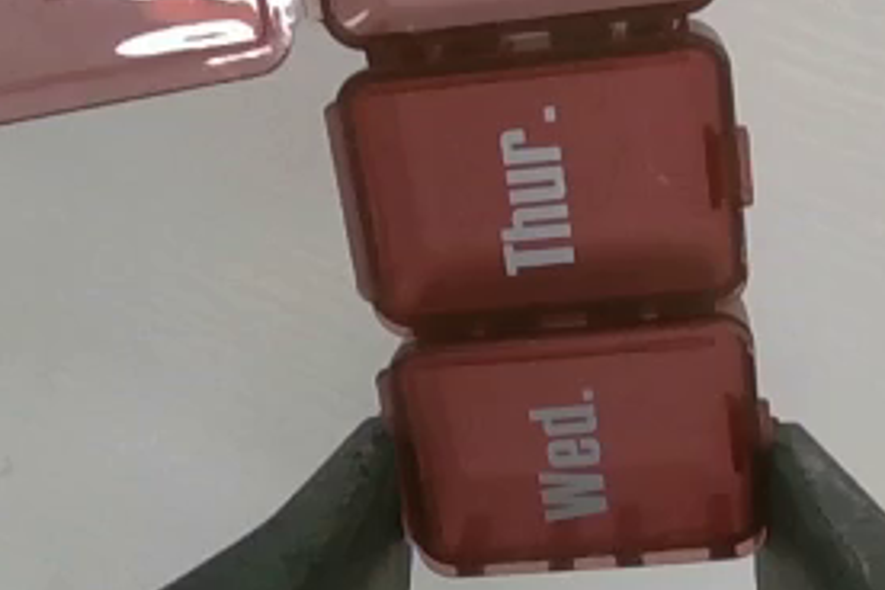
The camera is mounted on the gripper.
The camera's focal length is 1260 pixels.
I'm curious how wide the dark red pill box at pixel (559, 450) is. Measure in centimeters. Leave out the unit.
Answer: 3.8
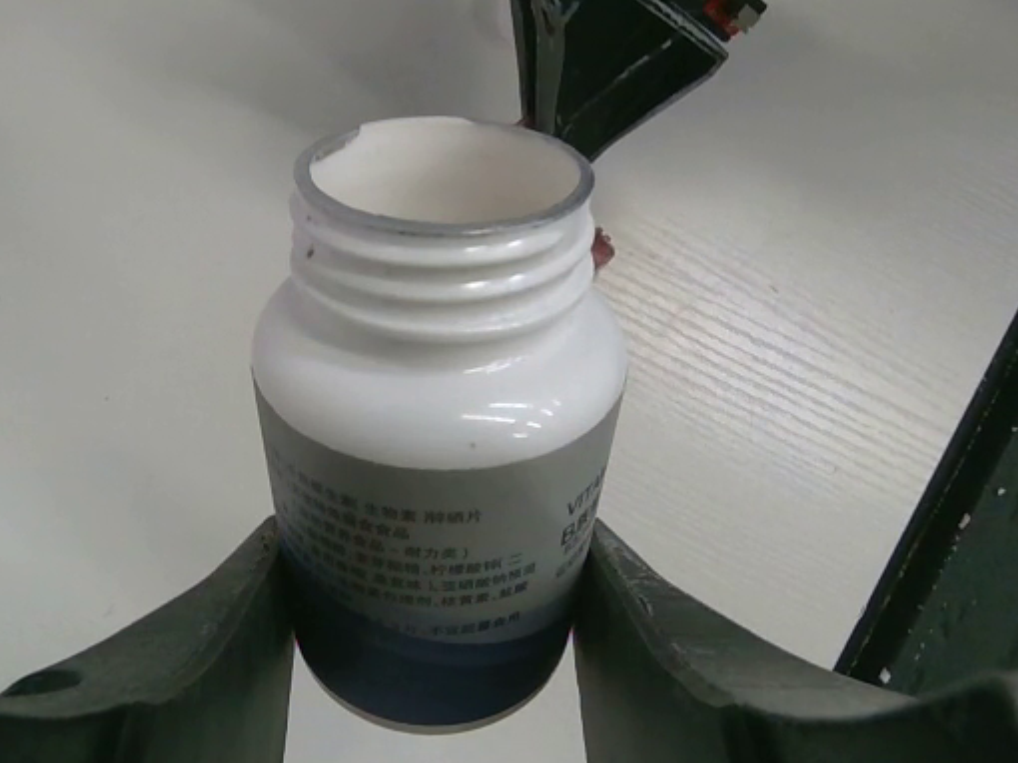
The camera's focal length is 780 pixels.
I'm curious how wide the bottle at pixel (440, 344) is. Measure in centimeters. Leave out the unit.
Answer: 4.8
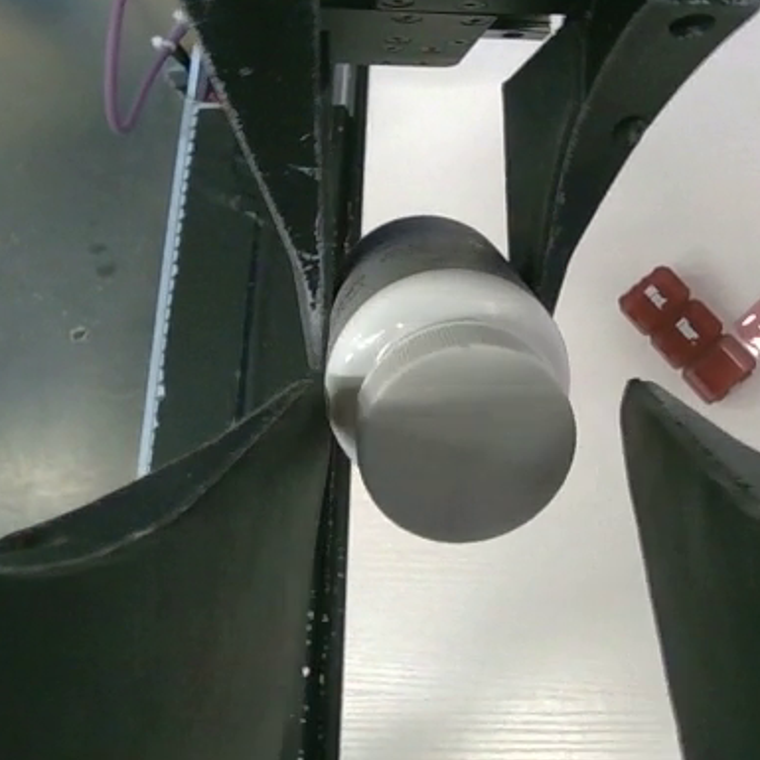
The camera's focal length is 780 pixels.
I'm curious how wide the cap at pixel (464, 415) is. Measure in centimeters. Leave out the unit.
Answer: 3.9
